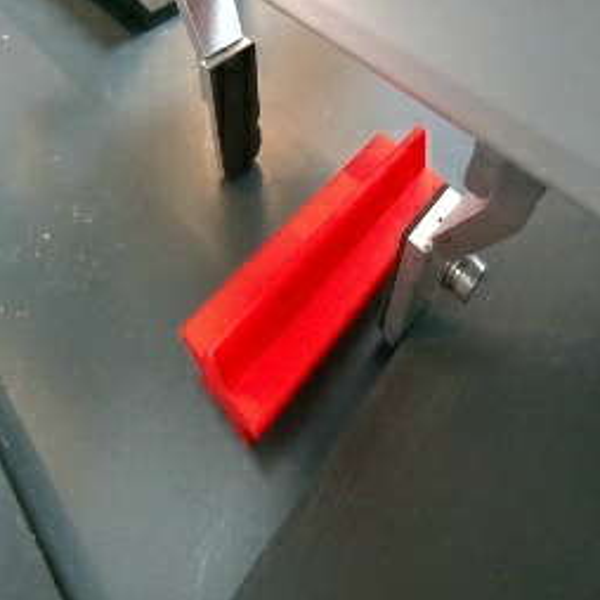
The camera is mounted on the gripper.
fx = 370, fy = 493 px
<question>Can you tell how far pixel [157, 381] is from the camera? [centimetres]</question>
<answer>12.5 centimetres</answer>
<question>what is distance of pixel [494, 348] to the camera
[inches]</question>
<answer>3.8 inches</answer>
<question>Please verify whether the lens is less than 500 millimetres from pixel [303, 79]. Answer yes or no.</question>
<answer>yes</answer>
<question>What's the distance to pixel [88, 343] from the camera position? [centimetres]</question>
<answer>13.1 centimetres</answer>
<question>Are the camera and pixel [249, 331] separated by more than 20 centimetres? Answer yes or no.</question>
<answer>no</answer>
